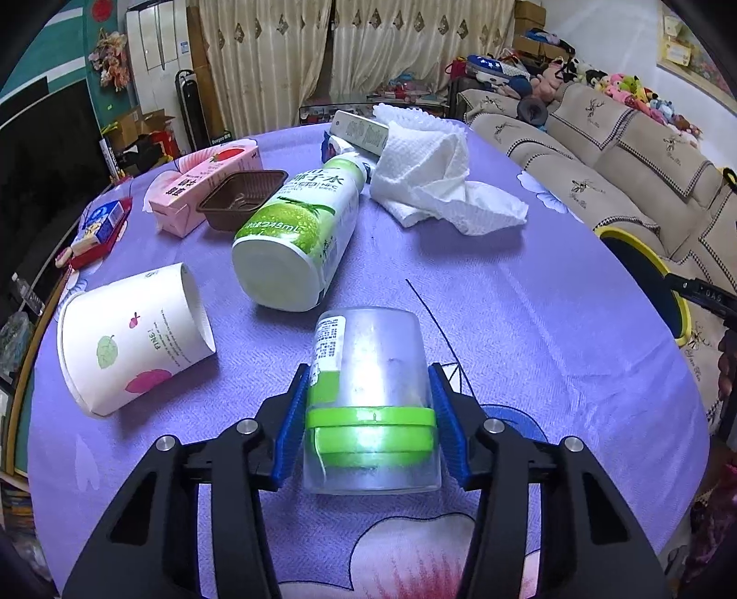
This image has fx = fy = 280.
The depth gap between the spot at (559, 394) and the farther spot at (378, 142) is 112 mm.
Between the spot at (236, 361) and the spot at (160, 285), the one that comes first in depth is the spot at (160, 285).
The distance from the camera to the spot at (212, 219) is 209 mm.
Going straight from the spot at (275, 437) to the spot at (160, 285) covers 97 mm.
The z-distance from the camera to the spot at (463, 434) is 72 mm.
